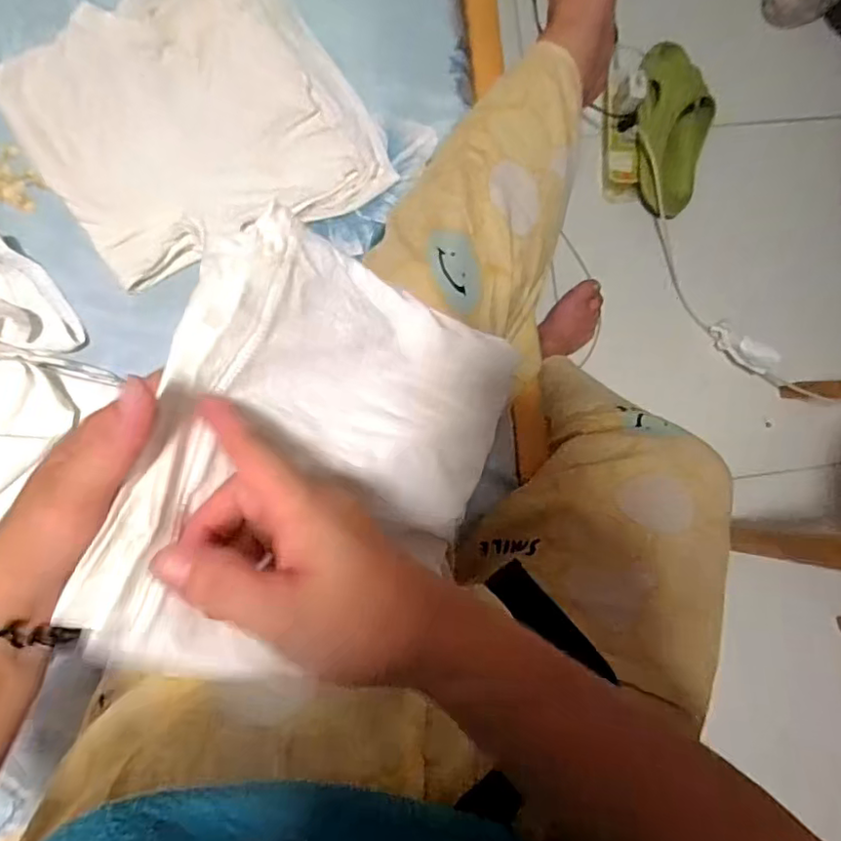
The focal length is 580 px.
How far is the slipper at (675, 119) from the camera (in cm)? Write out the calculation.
Opposite edges: (680, 45), (668, 219)
True size across the line of sight ~ 27.4 cm
Size in pixels = sqrt((680 - 668)**2 + (219 - 45)**2) = 174 px
Depth = focal length * true size / size in pixels = 580 * 27.4 / 174 = 91.3 cm
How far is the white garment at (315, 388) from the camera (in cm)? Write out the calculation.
Opposite edges: (303, 223), (114, 666)
True size across the line of sight ~ 26.1 cm
Size in pixels = sqrt((303 - 114)**2 + (666 - 223)**2) = 482 px
Depth = focal length * true size / size in pixels = 580 * 26.1 / 482 = 31.4 cm
